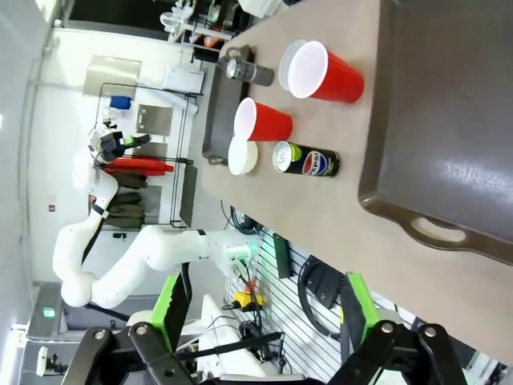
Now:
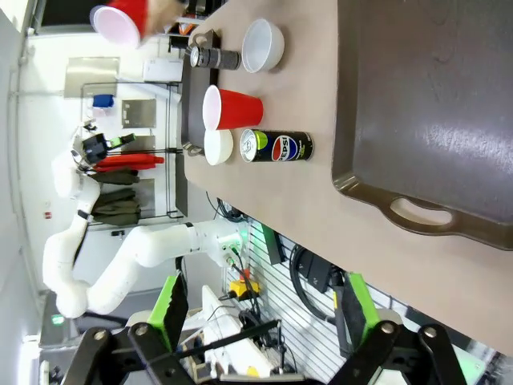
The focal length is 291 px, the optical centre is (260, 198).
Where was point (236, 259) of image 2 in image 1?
[244, 270]
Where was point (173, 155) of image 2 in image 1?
[183, 165]
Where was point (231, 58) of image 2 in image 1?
[265, 74]
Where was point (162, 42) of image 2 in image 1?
[185, 51]
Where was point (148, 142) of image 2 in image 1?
[160, 149]
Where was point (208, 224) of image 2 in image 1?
[218, 234]
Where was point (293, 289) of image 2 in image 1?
[299, 304]
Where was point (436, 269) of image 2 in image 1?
[447, 283]
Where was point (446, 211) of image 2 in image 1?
[460, 230]
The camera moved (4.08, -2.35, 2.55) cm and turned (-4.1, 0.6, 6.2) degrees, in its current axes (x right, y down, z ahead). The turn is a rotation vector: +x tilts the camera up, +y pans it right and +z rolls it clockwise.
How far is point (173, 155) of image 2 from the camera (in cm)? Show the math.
Same point in image 1: (183, 165)
Lens distortion: small
Corrected for the turn = (183, 165) rotated by (4.1, -0.6, -6.2) degrees = (175, 152)
Disparity in y = 152 - 155 = -3 px, too small to triangulate
Depth ≈ 467.6 cm
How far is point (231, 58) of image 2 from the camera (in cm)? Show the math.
Same point in image 1: (265, 74)
Lens distortion: too large to triangulate
Depth ≈ 65.3 cm
